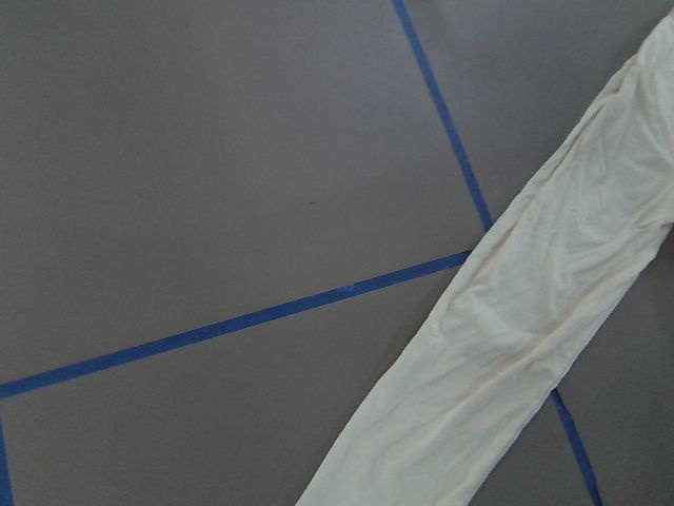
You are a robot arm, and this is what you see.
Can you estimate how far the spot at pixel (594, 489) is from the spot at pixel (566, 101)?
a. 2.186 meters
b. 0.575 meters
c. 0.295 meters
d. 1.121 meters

c

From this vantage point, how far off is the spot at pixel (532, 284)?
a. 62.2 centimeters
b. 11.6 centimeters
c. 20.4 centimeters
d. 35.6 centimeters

d

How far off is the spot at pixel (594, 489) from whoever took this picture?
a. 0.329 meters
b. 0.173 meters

a

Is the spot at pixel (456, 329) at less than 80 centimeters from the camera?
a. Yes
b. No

a

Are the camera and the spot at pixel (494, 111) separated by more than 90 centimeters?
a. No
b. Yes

a

